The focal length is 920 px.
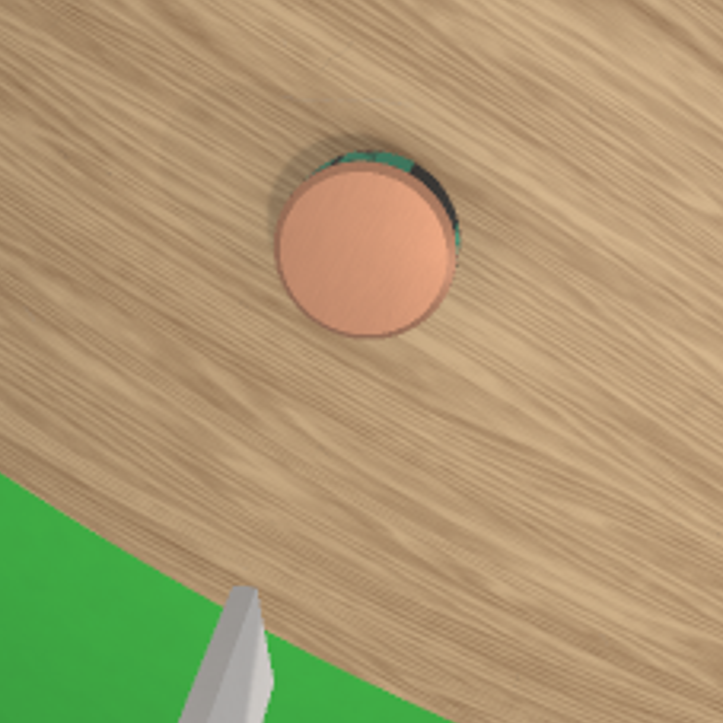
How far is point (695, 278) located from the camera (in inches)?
16.89

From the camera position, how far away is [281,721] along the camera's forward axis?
1747 millimetres

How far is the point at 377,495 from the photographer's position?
0.51 metres

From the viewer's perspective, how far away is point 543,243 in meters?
0.43

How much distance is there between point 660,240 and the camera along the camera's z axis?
1.393ft

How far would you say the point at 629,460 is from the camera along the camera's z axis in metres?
0.47

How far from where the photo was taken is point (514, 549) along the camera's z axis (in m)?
0.51

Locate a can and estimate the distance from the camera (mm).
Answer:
(367, 246), 412 mm
